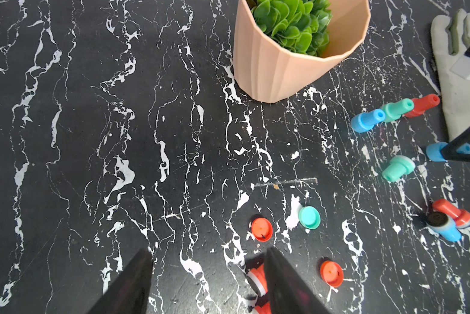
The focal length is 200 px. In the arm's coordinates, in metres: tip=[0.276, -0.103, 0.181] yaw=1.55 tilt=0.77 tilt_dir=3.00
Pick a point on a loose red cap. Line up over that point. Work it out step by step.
Loose red cap: at (261, 228)
Spot straight below the gripper: (195, 228)
Gap right in the image ≈ 0.084 m
Gap up in the image ≈ -0.001 m
Image right, in the arm's axes = (cos(yaw), sin(yaw)) = (cos(1.55), sin(1.55)) = (0.021, 1.000)
Image up, in the arm's axes = (-sin(yaw), cos(yaw)) = (-1.000, 0.021)
Move = gap right * image right + gap up * image up = 0.084 * (0.021, 1.000) + (-0.001) * (-1.000, 0.021) = (0.003, 0.084) m
New position = tip + move = (0.276, -0.103) + (0.003, 0.084) = (0.279, -0.019) m
Length of the move = sqrt(0.003^2 + 0.084^2) = 0.084 m
Lined up to begin with (within 0.02 m)? 0.084 >= 0.02, so no
